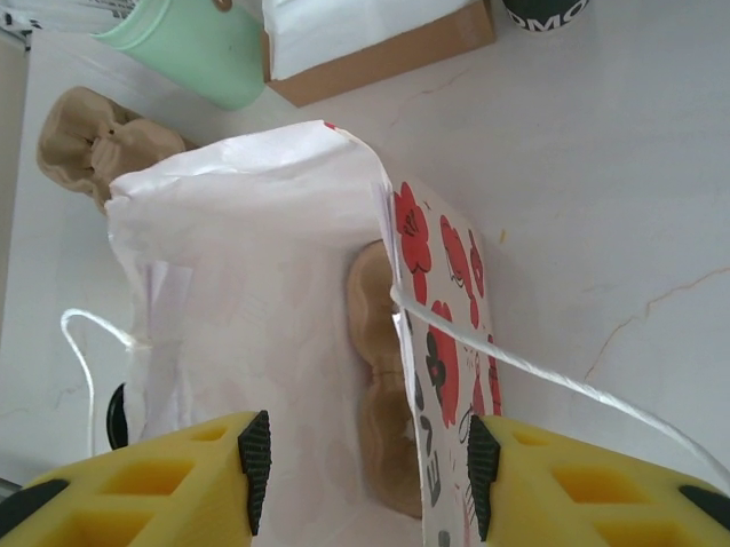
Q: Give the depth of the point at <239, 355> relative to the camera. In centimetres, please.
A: 26.8
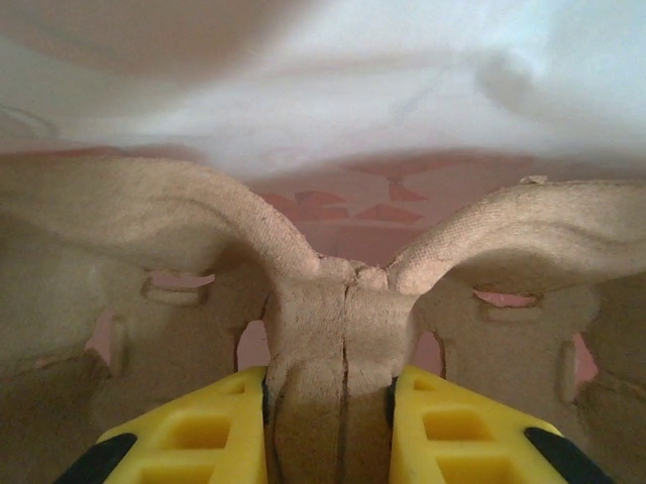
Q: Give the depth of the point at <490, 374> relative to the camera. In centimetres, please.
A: 11.2
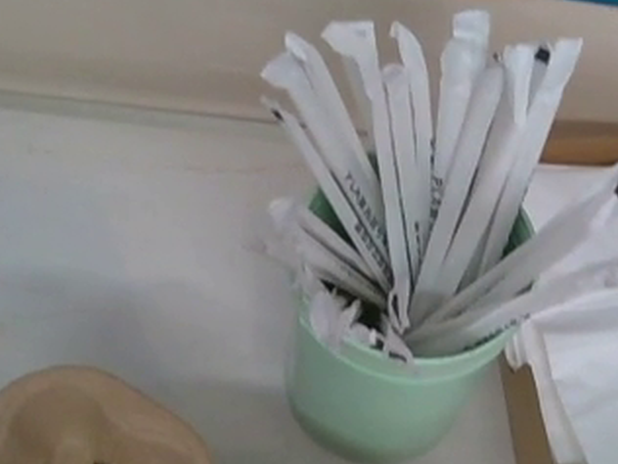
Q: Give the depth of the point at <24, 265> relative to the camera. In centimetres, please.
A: 48.1
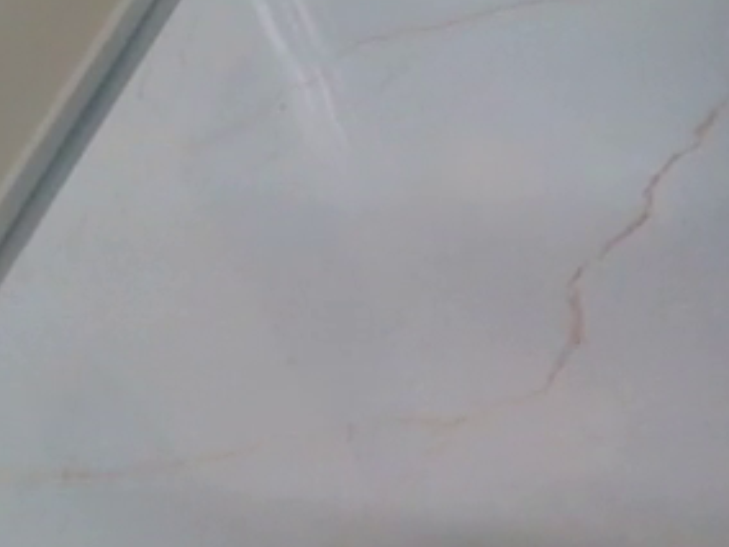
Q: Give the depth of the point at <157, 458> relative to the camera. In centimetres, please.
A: 24.8
